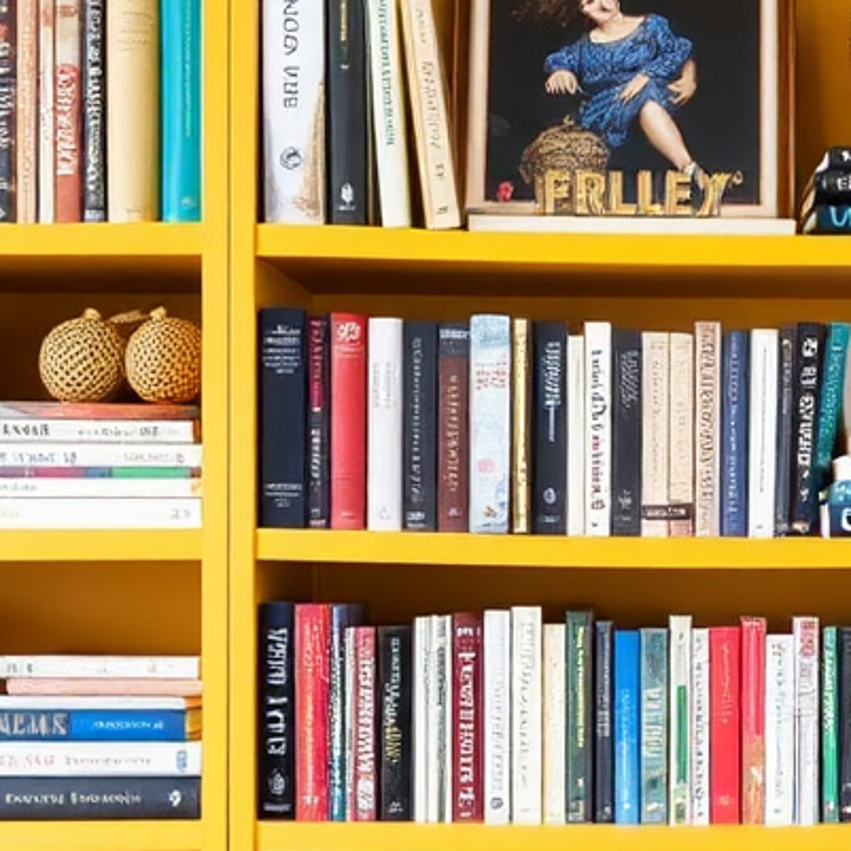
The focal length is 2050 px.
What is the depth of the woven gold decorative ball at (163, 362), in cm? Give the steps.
Opposite edges: (158, 307), (158, 404)
Actual size ≈ 10.3 cm
Size in pixels = 404 - 307 = 97 px
Depth = focal length × actual size / size in pixels = 2050 × 10.3 / 97 = 217.7 cm
